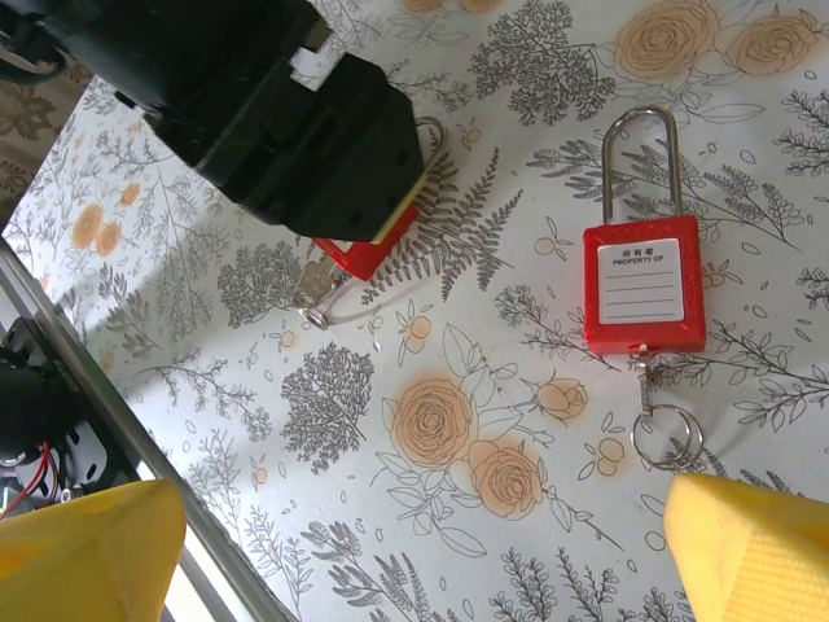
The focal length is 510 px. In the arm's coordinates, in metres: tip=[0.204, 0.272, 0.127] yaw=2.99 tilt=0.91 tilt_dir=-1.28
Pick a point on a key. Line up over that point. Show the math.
Key: at (645, 386)
Going straight down, the gripper lands at: (568, 498)
Offset right in the image: about 0.033 m
Offset up in the image: about 0.037 m
Image right, in the arm's axes = (cos(yaw), sin(yaw)) = (cos(2.99), sin(2.99)) = (-0.989, 0.151)
Image up, in the arm's axes = (-sin(yaw), cos(yaw)) = (-0.151, -0.989)
Move = offset right * image right + offset up * image up = 0.033 * (-0.989, 0.151) + 0.037 * (-0.151, -0.989) = (-0.038, -0.032) m
Target = tip + move = (0.204, 0.272) + (-0.038, -0.032) = (0.166, 0.240) m
Length of the move = sqrt((-0.038)^2 + (-0.032)^2) = 0.050 m
Already lined up (within 0.02 m)? 0.050 >= 0.02, so no
